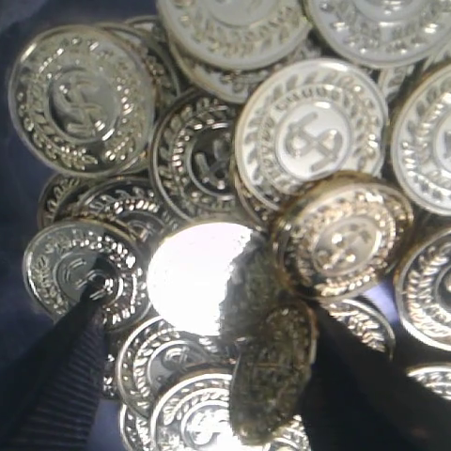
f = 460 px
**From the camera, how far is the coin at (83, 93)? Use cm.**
10.6 centimeters

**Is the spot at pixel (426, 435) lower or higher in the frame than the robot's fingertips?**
lower

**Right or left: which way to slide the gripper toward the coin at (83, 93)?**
left

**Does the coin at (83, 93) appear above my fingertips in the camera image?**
yes

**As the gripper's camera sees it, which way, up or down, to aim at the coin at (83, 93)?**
up

